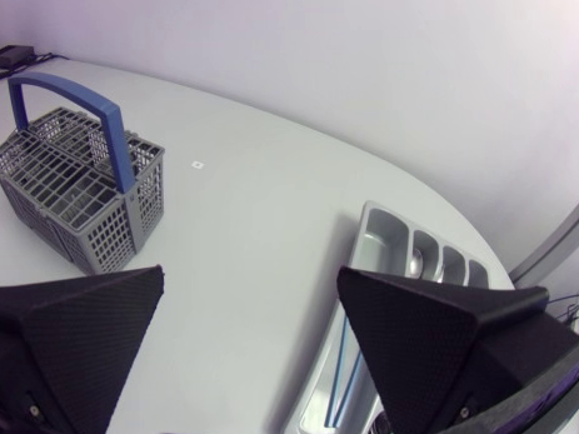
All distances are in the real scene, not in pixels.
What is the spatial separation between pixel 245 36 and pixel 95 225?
0.533m

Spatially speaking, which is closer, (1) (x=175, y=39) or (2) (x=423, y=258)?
(2) (x=423, y=258)

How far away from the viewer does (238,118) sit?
1.968 ft

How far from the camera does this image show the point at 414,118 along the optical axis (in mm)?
587

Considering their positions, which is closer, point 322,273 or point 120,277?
point 120,277

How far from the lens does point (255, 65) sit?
0.591 m

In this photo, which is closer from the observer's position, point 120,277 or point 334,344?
point 120,277

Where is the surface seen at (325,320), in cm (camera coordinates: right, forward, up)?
(4.9, 35.3, -13.5)

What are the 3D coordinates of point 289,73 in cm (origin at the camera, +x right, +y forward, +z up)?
(0.7, 58.9, 32.5)

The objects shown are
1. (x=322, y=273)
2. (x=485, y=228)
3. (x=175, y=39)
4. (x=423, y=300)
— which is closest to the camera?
(x=423, y=300)

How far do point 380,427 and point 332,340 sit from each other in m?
0.133

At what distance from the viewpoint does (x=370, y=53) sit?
0.512m

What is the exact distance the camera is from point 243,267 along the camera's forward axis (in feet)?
1.214

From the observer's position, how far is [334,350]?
327 millimetres

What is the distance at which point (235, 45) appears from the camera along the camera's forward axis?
0.561 m

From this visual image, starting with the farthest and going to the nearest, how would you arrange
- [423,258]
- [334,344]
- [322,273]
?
1. [423,258]
2. [322,273]
3. [334,344]

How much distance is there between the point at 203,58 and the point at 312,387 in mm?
700

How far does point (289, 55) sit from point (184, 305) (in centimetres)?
54.0

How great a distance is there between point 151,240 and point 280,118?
435 millimetres

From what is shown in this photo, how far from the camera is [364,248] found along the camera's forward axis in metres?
0.452

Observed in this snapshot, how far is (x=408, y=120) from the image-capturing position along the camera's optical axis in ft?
1.950

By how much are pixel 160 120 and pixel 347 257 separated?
0.449 meters

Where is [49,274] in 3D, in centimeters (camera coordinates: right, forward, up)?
(-30.3, 26.3, -8.1)
